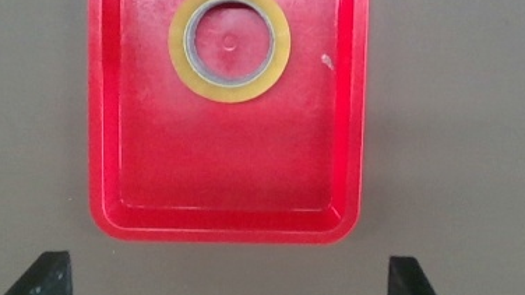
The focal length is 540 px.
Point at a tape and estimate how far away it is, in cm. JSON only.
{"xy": [221, 90], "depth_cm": 50.0}
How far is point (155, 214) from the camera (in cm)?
54.9
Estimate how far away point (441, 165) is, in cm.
55.7
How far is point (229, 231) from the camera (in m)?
0.53
